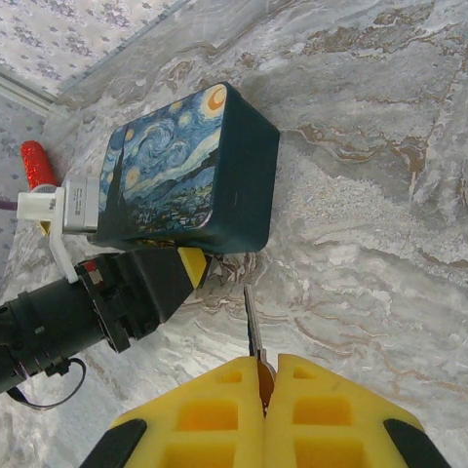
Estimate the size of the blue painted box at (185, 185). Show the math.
Real span ≈ 13.3 cm
Endpoints: (179, 243), (196, 92)
Span in pixels = √((196 - 179)² + (243 - 92)²) = 152 px
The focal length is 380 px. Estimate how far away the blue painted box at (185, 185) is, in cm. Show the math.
Distance from the camera = focal length × real span / span in pixels = 380 × 13.3 / 152 = 33.2 cm
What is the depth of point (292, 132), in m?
0.352
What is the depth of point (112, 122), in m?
0.588
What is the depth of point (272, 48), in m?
0.405
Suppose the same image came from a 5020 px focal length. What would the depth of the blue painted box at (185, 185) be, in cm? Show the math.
Distance from the camera = focal length × real span / span in pixels = 5020 × 13.3 / 152 = 439.2 cm
